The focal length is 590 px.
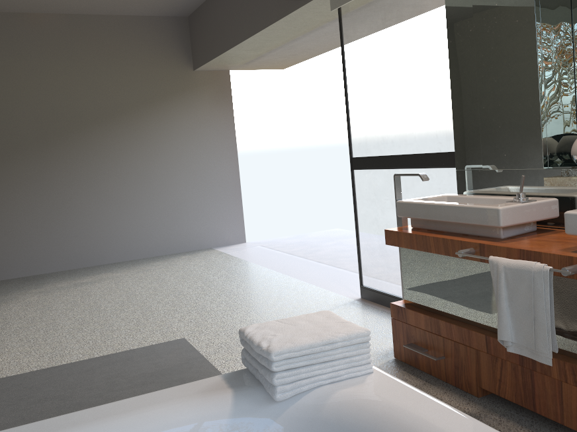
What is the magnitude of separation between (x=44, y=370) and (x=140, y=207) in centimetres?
399

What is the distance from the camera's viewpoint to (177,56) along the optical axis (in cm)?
745

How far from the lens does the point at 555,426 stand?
7.52 ft

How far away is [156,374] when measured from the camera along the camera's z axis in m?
3.29

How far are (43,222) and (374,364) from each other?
5082 millimetres

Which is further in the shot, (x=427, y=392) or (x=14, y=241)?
(x=14, y=241)

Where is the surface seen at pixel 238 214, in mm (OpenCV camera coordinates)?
(-670, -24, 7917)

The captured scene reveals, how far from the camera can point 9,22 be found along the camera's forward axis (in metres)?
6.64

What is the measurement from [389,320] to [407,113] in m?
2.88

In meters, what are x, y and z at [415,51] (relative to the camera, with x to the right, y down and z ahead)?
(1.31, -1.70, 5.97)

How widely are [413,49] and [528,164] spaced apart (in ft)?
11.8

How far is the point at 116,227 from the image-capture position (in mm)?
7269

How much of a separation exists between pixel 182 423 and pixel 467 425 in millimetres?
731

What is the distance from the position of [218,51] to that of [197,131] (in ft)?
4.36

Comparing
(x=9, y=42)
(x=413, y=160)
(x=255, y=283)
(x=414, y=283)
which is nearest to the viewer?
(x=414, y=283)

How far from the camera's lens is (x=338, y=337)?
1649mm

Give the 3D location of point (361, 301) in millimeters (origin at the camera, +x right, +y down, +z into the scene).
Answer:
(550, 643, 4412)

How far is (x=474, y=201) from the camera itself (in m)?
2.96

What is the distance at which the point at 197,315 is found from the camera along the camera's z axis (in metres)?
4.46

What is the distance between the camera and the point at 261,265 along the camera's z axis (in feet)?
20.5

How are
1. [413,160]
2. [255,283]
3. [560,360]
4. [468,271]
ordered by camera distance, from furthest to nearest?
[255,283], [413,160], [468,271], [560,360]

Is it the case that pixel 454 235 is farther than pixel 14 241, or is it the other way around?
pixel 14 241
